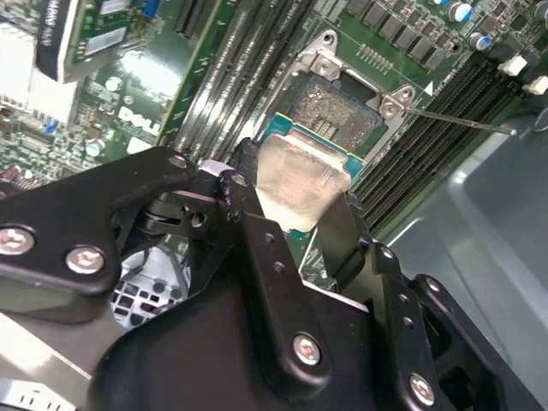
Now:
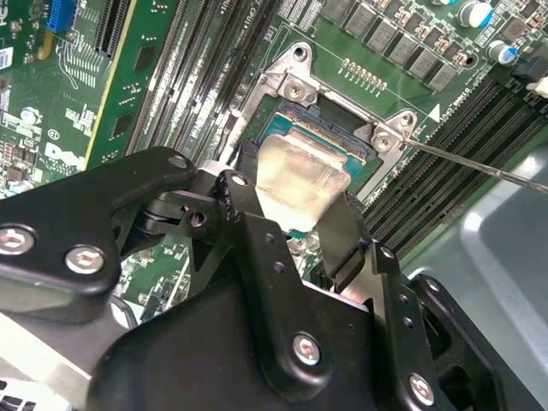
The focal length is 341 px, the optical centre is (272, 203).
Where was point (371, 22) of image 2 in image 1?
[383, 16]
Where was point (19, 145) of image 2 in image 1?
[99, 109]
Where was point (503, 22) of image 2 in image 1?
[480, 19]
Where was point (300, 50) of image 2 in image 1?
[328, 37]
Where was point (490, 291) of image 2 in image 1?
[469, 227]
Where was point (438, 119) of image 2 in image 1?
[432, 93]
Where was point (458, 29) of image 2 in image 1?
[447, 23]
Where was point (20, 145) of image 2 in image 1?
[100, 109]
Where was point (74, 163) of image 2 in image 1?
[140, 125]
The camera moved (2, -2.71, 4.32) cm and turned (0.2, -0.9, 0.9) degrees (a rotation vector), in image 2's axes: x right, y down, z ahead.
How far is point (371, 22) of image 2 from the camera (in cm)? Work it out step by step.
In image 1: (383, 16)
Lens distortion: small
Corrected for the turn = (383, 16) rotated by (-0.2, 0.9, -0.9) degrees = (386, 15)
Disparity in x = 386 - 371 = 15 px
Pixels from centre = 386 - 272 = 114 px
Depth = (focal length · move right - pixels from centre · move ahead) / disparity = (341 · 2 - 114 · 4.32) / 15 = (682 - 492.48) / 15 = 189.52 / 15 = 12.6 cm
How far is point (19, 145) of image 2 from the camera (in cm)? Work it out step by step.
In image 1: (99, 109)
Lens distortion: small
Corrected for the turn = (99, 109) rotated by (-0.2, 0.9, -0.9) degrees = (104, 114)
Disparity in x = 104 - 19 = 85 px
Pixels from centre = 104 - 272 = -168 px
Depth = (focal length · move right - pixels from centre · move ahead) / disparity = (341 · 2 - (-168) · 4.32) / 85 = (682 - (-725.76)) / 85 = 1407.76 / 85 = 16.6 cm
